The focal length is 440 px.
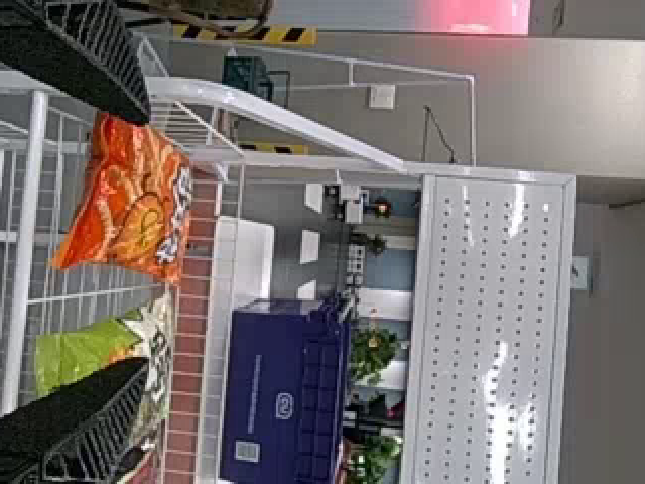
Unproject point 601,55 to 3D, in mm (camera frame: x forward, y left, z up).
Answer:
(2100, -1368, 915)

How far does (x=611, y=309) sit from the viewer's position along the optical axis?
2.680 meters

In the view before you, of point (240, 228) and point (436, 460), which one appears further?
point (240, 228)

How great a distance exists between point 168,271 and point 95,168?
0.186 metres

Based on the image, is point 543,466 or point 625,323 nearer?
point 543,466

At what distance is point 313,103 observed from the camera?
88.58 inches

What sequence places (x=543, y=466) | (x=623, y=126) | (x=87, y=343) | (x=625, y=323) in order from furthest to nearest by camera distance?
(x=625, y=323), (x=623, y=126), (x=543, y=466), (x=87, y=343)

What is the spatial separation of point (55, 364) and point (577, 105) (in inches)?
94.54

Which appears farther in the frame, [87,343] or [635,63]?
[635,63]

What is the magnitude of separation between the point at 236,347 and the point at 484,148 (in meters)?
1.580

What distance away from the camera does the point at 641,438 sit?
7.483ft

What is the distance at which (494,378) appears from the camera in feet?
1.788

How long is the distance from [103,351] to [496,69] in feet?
7.461

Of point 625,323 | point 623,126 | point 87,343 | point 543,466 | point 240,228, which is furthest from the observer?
point 625,323

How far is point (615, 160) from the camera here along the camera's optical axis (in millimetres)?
2064

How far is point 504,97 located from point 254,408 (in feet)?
6.093

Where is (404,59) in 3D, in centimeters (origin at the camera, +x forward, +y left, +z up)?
(222.1, -41.9, 93.5)

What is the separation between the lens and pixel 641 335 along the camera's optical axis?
2368 millimetres

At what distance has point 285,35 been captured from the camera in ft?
7.620

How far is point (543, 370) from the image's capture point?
1.767 ft

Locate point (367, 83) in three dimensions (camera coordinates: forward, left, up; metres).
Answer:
(2.208, -0.231, 0.804)

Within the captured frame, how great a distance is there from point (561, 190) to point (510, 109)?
1822mm

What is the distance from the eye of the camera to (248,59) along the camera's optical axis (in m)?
1.969
